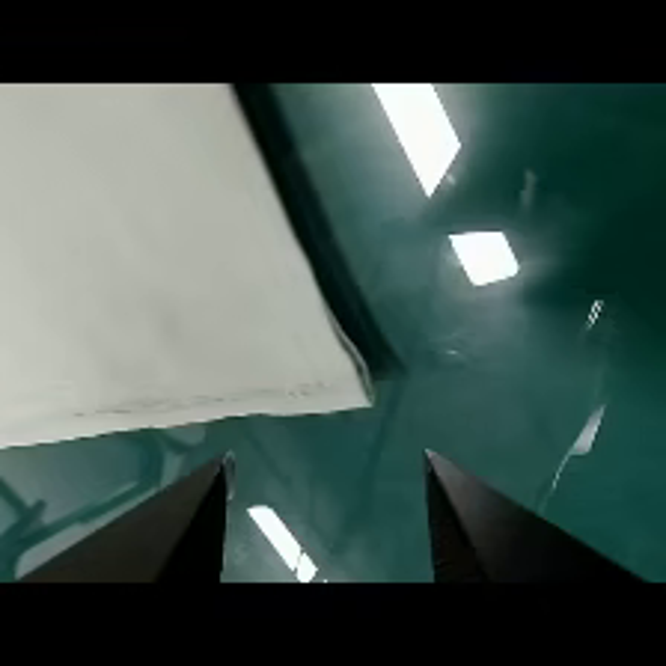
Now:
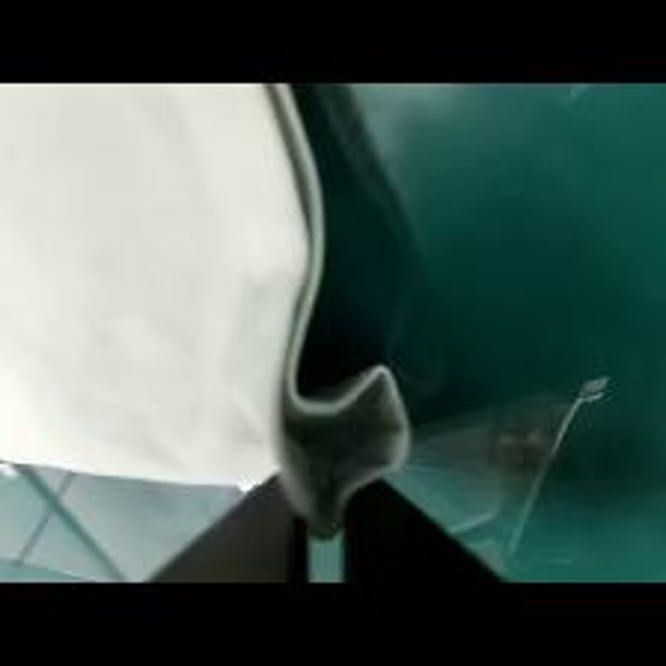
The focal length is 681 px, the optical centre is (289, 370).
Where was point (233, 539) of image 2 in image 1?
on the gripper
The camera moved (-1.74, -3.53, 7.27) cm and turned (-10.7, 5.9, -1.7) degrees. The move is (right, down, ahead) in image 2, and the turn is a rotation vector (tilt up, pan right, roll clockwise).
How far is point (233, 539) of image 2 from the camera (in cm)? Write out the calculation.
Same point in image 1: it moves with the camera, so can't triangulate
Estimated depth ≈ 11.7 cm
